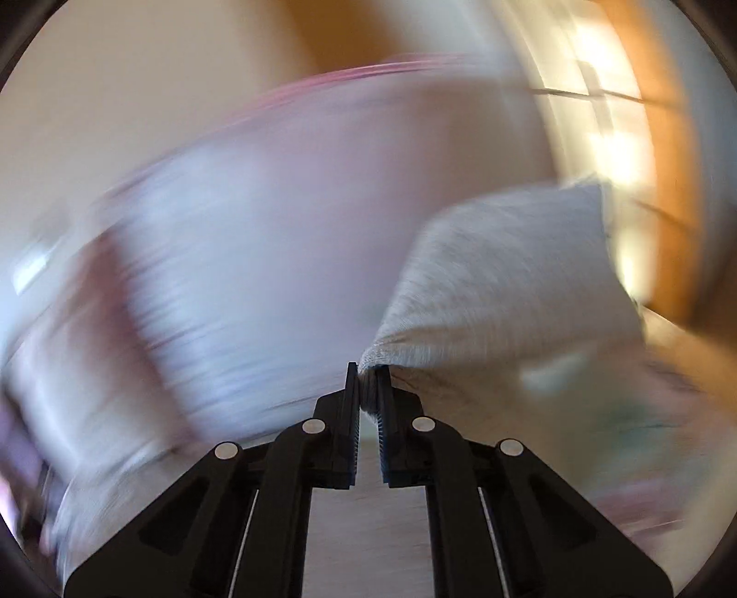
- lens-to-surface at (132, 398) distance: 283 mm
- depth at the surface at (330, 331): 286 mm
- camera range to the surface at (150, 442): 303 mm
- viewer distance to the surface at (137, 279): 259 mm
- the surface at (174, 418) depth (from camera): 322 mm
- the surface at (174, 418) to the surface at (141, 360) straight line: 101 mm
